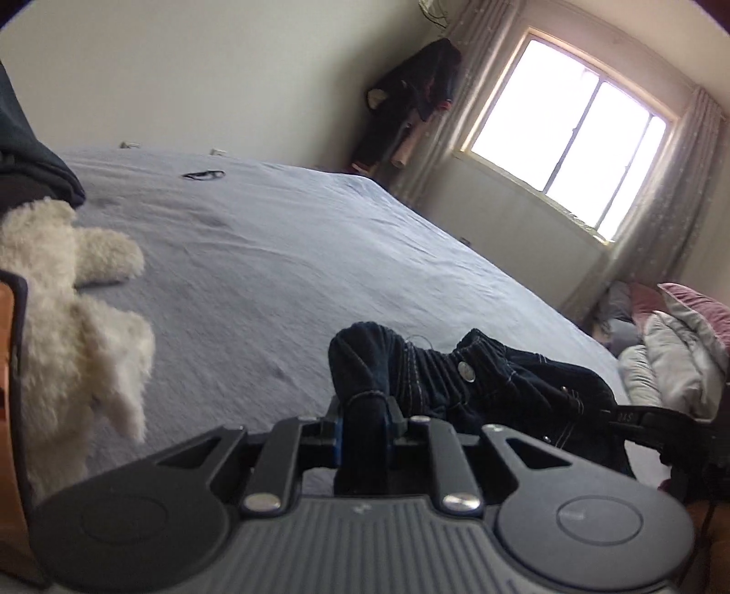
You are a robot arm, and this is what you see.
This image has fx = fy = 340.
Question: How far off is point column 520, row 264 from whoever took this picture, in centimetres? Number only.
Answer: 222.9

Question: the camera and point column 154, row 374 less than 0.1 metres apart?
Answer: no

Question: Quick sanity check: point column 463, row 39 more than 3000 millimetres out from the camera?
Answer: no

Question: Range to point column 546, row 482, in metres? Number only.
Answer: 0.061

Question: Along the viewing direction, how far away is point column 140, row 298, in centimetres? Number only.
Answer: 27.8

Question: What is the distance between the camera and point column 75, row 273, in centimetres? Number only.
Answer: 22.9

